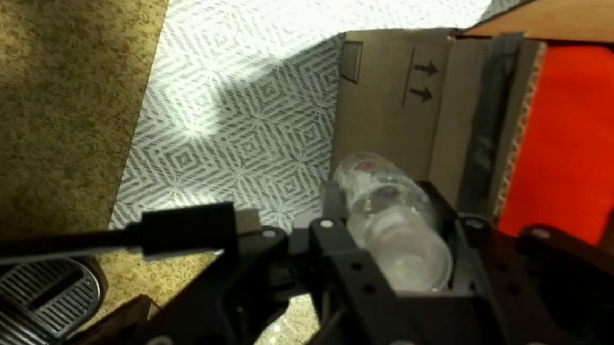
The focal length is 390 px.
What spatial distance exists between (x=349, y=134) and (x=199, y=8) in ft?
0.631

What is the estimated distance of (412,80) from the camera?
0.242 metres

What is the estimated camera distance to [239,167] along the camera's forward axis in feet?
1.460

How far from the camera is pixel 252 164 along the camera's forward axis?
447 mm

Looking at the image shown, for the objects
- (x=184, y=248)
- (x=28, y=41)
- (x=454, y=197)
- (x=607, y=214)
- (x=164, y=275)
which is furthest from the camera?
(x=164, y=275)

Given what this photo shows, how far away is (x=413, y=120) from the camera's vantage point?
238 millimetres

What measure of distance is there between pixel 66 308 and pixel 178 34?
11.79 inches

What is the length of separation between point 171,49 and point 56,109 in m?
0.127

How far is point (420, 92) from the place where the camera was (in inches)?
9.12

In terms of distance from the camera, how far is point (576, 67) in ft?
0.756

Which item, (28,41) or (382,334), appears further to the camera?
(28,41)

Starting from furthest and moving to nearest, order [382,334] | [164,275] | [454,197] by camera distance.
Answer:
[164,275], [454,197], [382,334]

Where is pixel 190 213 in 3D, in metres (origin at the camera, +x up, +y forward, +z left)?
(-0.013, 0.122, 0.036)

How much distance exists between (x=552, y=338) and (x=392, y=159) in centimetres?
20.3

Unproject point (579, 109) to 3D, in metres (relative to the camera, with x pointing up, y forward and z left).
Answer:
(0.039, 0.237, -0.166)

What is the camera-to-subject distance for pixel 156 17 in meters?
0.378

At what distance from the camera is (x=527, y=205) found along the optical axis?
0.882 ft

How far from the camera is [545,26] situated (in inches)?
7.41

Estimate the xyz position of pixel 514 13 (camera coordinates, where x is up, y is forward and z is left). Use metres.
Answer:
(0.066, 0.161, -0.086)

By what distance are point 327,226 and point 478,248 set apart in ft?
0.146

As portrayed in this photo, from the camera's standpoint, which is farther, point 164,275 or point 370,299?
point 164,275

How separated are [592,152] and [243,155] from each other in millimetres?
319

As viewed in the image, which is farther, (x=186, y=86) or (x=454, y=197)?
(x=186, y=86)
